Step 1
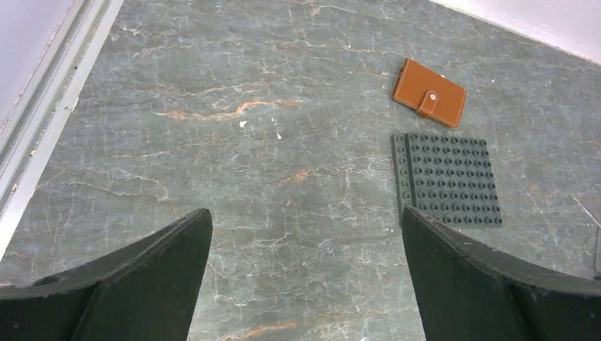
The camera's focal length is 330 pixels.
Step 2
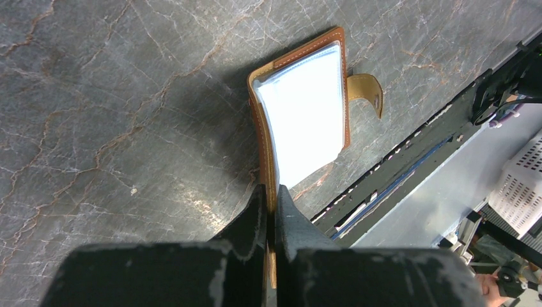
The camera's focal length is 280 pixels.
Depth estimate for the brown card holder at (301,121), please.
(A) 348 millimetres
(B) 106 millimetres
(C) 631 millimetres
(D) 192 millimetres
D

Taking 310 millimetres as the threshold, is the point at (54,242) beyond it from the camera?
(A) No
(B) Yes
A

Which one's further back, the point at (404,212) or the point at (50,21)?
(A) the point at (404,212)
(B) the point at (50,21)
A

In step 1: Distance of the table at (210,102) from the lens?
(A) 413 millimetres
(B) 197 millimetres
A

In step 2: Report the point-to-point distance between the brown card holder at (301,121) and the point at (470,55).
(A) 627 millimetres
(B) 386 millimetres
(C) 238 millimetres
C

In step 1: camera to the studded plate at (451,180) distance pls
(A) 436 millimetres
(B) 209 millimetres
A

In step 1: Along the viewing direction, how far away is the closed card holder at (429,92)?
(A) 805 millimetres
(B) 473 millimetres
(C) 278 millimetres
B

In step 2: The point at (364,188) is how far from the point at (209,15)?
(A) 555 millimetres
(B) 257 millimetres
B

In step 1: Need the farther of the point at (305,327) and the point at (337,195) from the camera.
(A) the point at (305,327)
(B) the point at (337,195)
B

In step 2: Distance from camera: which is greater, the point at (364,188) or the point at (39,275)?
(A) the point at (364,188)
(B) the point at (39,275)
A

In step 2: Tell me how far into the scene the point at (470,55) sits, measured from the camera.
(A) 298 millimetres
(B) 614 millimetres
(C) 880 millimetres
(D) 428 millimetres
A

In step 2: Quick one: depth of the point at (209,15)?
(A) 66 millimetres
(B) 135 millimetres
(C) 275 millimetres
B

